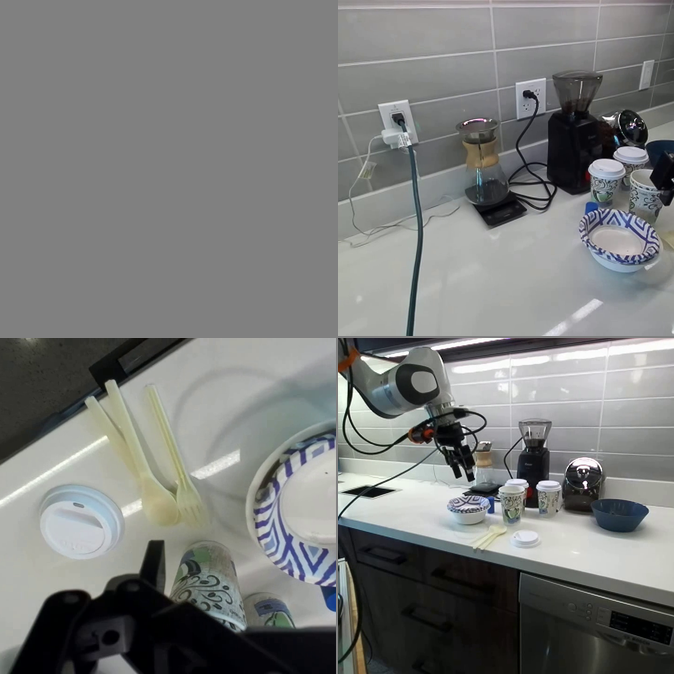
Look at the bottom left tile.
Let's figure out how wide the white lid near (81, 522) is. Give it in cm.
The white lid near (81, 522): about 8.7 cm.
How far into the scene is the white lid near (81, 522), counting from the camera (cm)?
Depth: 35.8 cm.
